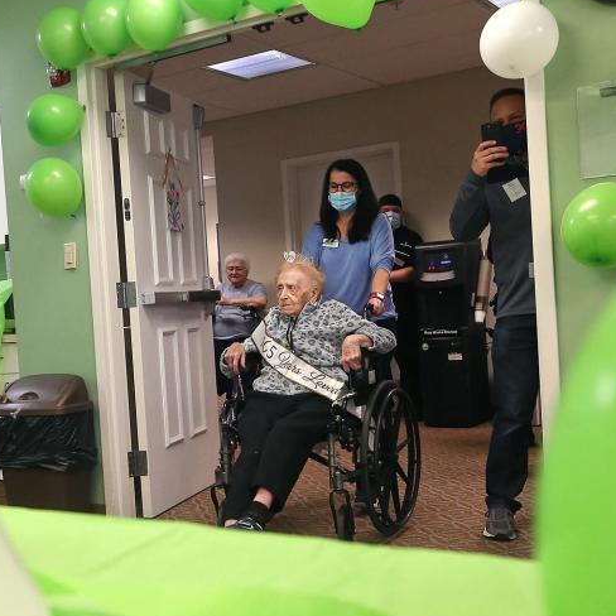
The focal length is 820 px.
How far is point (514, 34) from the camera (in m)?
2.418
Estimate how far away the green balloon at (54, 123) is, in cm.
341.0
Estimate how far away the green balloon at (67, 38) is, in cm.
338.1
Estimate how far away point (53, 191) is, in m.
3.467
